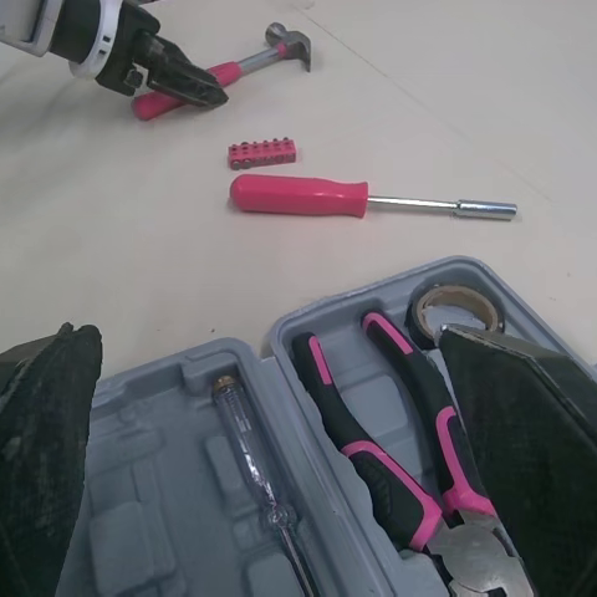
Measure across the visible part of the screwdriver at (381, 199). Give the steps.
True span ≈ 17.2 cm
Endpoints: (230, 191), (517, 208)
Span in pixels = √((517 - 230)² + (208 - 191)²) = 288 px
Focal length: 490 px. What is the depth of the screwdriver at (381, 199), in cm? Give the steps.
Depth = focal length · true span / span in pixels = 490 · 17.2 / 288 = 29.3 cm
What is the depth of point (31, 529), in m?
0.06
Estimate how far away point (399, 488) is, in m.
0.18
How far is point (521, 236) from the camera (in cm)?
28.0
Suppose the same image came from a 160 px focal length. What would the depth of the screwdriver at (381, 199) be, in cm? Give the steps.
Depth = focal length · true span / span in pixels = 160 · 17.2 / 288 = 9.6 cm
